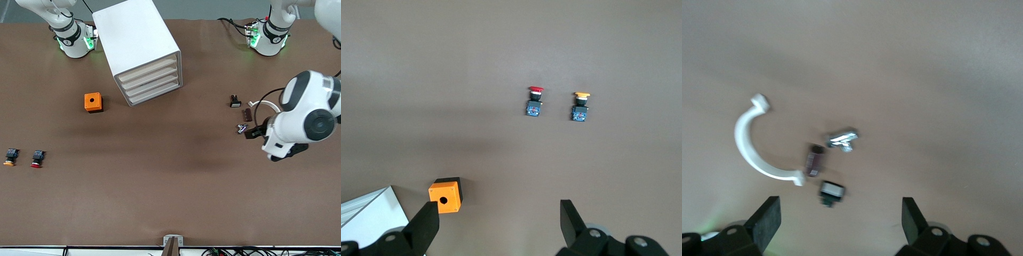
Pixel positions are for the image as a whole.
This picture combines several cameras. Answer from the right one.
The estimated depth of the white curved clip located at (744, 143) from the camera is 16.3 inches.
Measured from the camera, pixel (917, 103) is 13.7 inches away.
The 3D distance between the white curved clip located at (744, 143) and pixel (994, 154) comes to 18.9 inches.
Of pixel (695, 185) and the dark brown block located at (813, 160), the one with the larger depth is pixel (695, 185).
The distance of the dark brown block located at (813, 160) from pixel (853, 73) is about 7.1 inches.
